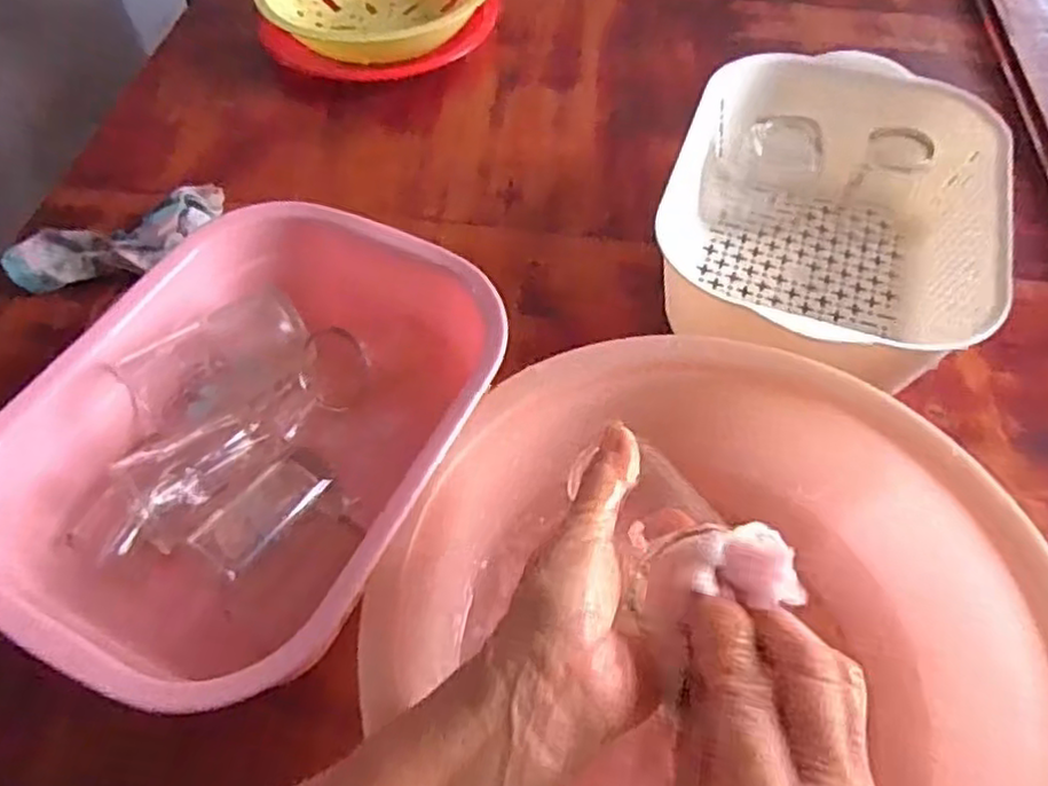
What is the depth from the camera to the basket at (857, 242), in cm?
57.0
